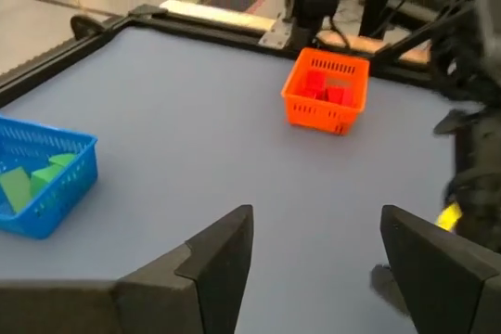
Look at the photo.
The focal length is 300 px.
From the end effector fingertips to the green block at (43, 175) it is 0.321m.
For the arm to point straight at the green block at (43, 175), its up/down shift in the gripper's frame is 0.053m down.
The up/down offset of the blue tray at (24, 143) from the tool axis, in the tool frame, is 0.034m down.
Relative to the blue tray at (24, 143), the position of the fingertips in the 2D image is lower.
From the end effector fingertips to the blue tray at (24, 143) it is 0.399m.
